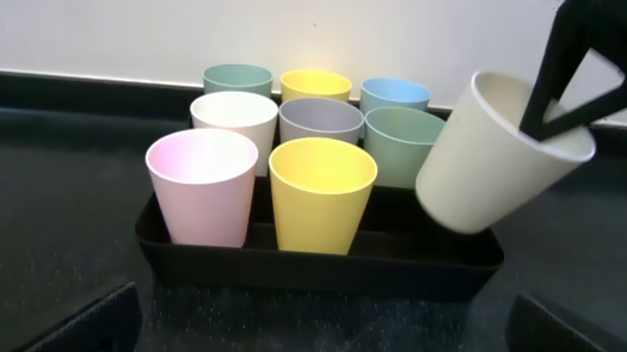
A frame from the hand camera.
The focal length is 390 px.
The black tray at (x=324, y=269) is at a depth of 10.3 inches.
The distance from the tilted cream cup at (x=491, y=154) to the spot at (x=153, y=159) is 8.2 inches.
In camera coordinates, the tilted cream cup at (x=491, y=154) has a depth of 8.0 inches.
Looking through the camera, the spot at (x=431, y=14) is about 17.3 inches away.
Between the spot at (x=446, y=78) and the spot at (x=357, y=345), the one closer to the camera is the spot at (x=357, y=345).
